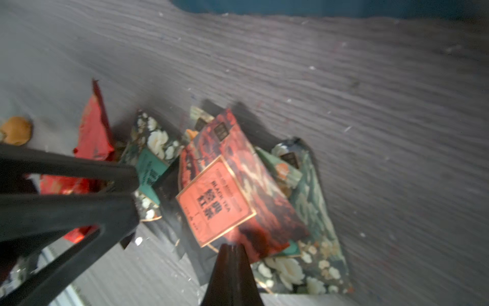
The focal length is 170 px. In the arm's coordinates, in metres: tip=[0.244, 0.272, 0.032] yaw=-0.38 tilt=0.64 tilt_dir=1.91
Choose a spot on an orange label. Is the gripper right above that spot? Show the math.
Orange label: at (219, 201)
Going straight down, the gripper lands at: (250, 237)
Error right in the picture ≈ -0.011 m
Error up in the picture ≈ 0.025 m
Picture right, in the arm's axes = (cos(yaw), sin(yaw)) = (cos(-0.38), sin(-0.38)) = (0.929, -0.371)
Picture up, in the arm's axes = (-sin(yaw), cos(yaw)) = (0.371, 0.929)
Move = error right × picture right + error up × picture up = -0.011 × (0.929, -0.371) + 0.025 × (0.371, 0.929) = (-0.001, 0.027) m
Goal = tip + move = (0.244, 0.272) + (-0.001, 0.027) = (0.243, 0.299) m
Distance to move = √((-0.001)² + 0.027²) = 0.027 m
Lined up (within 0.02 m)? 0.027 ≥ 0.02, so no
